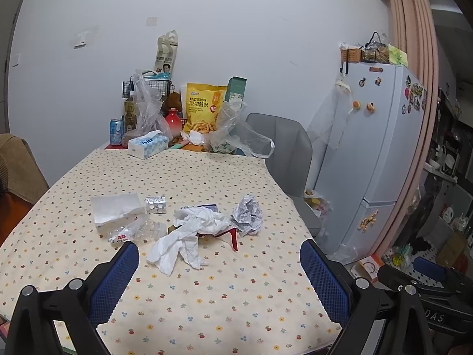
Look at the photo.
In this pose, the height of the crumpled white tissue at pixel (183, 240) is 6.9 cm.
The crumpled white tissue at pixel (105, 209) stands 6.7 cm high.
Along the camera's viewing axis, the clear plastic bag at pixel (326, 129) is 123.8 cm out.
